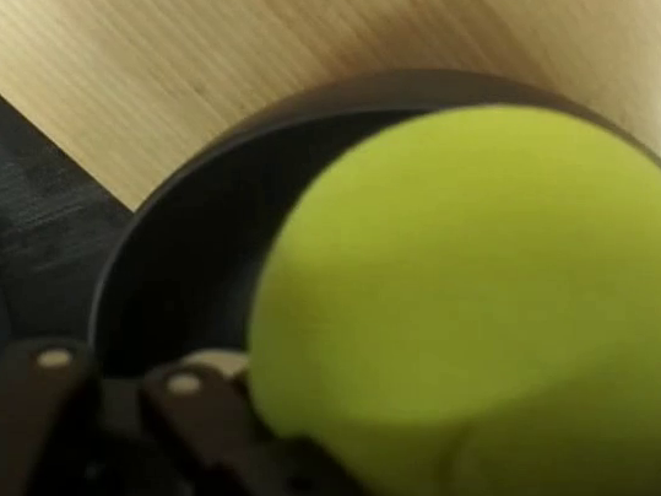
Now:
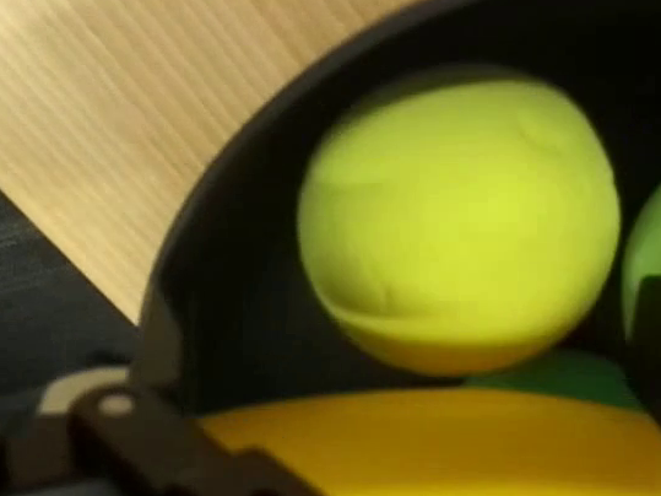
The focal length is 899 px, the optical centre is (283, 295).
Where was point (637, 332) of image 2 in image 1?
hidden
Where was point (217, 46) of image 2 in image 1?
out of view
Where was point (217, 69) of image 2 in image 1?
[202, 14]
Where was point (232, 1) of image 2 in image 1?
out of view
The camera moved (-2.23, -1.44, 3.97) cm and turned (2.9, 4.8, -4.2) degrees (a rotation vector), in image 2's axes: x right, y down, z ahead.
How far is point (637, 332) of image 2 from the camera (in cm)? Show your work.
In image 1: hidden, so can't triangulate
Estimated depth ≈ 16.4 cm
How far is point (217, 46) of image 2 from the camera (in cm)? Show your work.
In image 1: out of view, so can't triangulate
Estimated depth ≈ 20.3 cm
